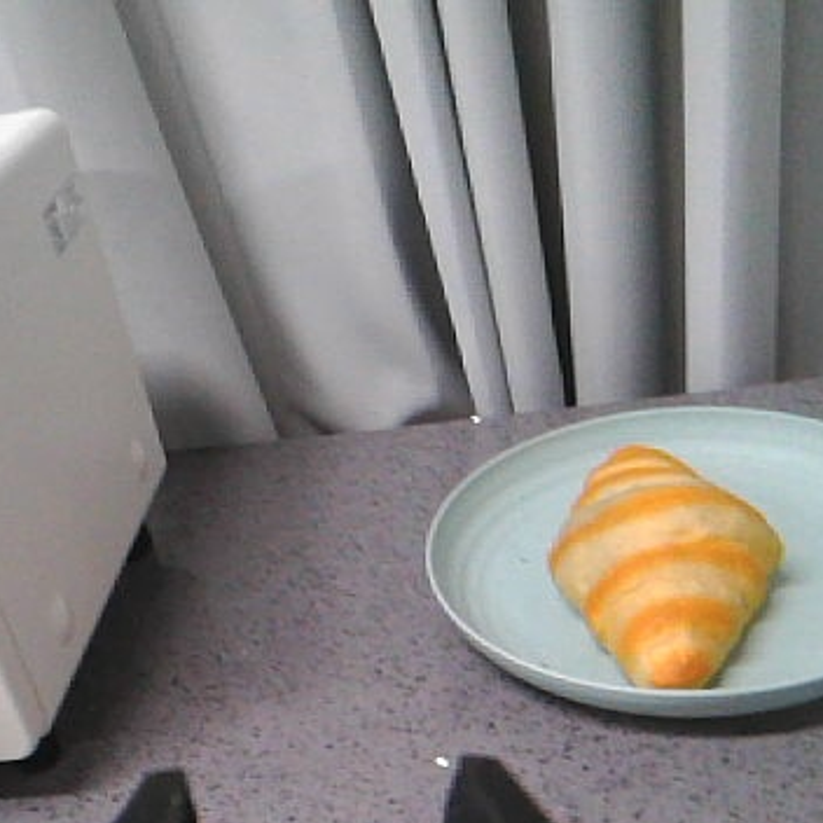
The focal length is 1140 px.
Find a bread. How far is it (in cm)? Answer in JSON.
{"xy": [662, 559], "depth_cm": 41.8}
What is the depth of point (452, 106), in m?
0.550
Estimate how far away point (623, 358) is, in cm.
61.2
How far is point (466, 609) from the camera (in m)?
0.467
